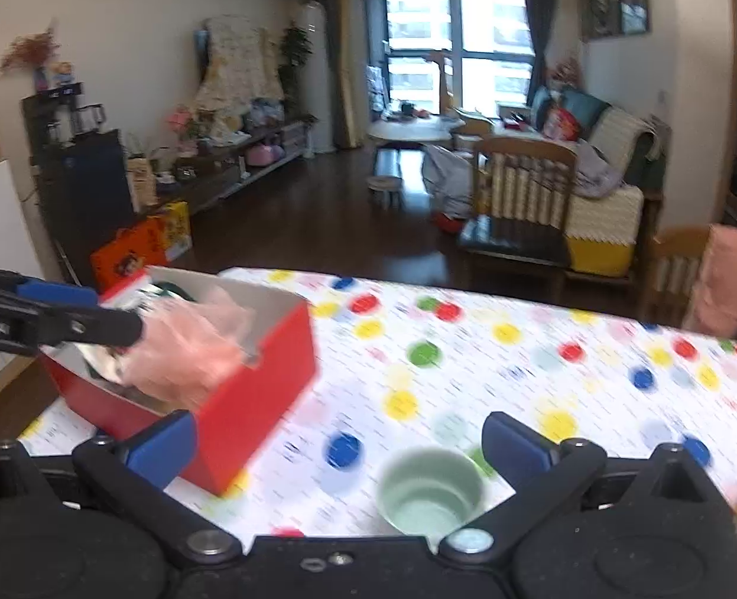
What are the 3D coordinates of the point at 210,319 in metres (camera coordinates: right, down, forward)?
(-0.149, 0.018, 0.401)

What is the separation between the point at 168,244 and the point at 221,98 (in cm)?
150.5

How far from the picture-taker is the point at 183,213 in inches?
101.57

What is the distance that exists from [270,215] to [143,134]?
44.27 inches

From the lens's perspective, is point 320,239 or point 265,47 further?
point 265,47

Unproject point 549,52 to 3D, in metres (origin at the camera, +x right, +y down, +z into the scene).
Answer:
(1.912, -2.583, 3.812)

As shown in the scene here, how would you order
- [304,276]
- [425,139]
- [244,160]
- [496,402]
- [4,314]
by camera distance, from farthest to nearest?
[244,160], [425,139], [304,276], [496,402], [4,314]

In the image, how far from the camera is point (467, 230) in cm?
170.0

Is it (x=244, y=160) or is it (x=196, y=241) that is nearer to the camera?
(x=196, y=241)

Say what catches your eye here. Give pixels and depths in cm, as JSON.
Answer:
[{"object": "red box", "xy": [255, 404], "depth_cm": 40.8}]

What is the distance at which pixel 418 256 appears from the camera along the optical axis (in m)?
2.484

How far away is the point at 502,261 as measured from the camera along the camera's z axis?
1528 millimetres

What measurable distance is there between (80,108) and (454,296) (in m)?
2.442

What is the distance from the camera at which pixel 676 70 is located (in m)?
1.397

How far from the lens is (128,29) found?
2261mm

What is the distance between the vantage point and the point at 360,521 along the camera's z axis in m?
0.359

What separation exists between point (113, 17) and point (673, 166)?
3324 millimetres

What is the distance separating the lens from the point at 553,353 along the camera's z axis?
54.5 cm
